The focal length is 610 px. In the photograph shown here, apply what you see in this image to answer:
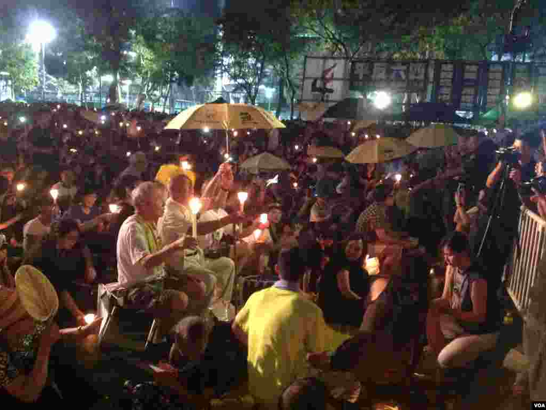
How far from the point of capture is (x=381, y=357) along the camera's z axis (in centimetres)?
470

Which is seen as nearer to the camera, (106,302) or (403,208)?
(106,302)

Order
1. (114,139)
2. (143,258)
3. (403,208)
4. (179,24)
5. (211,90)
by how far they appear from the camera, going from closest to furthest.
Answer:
(143,258), (403,208), (114,139), (179,24), (211,90)

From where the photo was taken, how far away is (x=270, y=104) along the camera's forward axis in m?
61.0

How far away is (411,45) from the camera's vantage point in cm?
3391

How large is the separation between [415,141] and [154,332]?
7904mm

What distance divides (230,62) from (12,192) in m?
34.8

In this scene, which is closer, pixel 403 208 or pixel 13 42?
pixel 403 208

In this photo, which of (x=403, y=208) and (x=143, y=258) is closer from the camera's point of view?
(x=143, y=258)

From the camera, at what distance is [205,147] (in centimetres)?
1637

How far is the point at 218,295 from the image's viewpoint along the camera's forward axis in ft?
20.3

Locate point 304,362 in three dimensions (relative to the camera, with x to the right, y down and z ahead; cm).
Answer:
(22, 106, 411)

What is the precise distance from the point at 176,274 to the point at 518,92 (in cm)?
807

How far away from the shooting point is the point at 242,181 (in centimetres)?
1036

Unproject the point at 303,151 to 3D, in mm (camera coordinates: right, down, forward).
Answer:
(826, -1437, 16312)

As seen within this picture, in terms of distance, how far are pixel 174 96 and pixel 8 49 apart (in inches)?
786

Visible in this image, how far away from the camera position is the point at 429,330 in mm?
5023

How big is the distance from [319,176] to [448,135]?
3.12 m

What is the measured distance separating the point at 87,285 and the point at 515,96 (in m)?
7.46

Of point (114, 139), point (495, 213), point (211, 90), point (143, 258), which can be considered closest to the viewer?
point (143, 258)

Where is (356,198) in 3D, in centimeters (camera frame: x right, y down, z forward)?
(130, -11, 941)

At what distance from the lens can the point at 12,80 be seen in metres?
49.0

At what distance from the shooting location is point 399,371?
488cm
